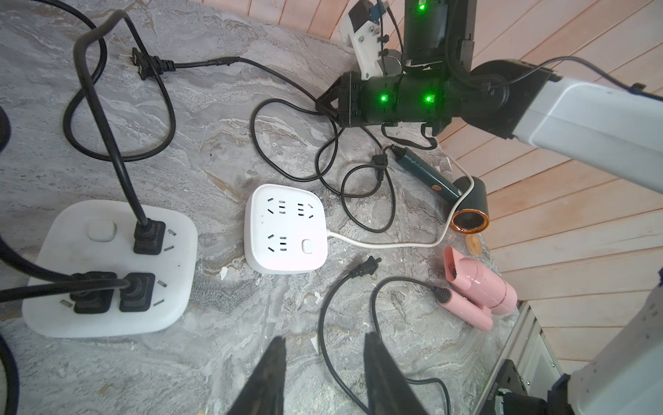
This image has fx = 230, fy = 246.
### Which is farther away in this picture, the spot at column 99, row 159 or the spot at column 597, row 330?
The spot at column 597, row 330

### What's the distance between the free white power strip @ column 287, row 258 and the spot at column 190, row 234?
0.097 meters

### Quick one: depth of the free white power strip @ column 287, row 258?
0.256 meters

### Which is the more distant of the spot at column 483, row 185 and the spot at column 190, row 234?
The spot at column 483, row 185

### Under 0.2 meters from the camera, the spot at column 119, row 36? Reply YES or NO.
NO

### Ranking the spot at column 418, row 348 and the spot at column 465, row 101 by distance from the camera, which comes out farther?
The spot at column 418, row 348

